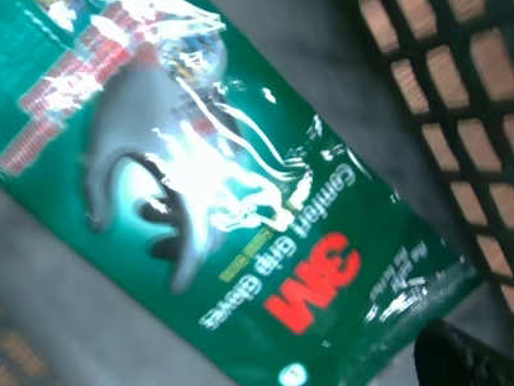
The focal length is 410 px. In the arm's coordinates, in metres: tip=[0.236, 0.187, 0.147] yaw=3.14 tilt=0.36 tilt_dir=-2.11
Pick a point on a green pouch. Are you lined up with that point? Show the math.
Green pouch: at (93, 85)
Going straight down, the gripper lands at: (160, 225)
Offset right in the image ≈ -0.033 m
Offset up in the image ≈ 0.074 m
Image right, in the arm's axes = (cos(yaw), sin(yaw)) = (cos(3.14), sin(3.14)) = (-1.000, 0.002)
Image up, in the arm's axes = (-sin(yaw), cos(yaw)) = (-0.002, -1.000)
Move = offset right × image right + offset up × image up = -0.033 × (-1.000, 0.002) + 0.074 × (-0.002, -1.000) = (0.033, -0.074) m
Target = tip + move = (0.236, 0.187) + (0.033, -0.074) = (0.269, 0.113) m
Distance to move = √(0.033² + (-0.074)²) = 0.081 m
Lined up (within 0.02 m)? 0.081 ≥ 0.02, so no
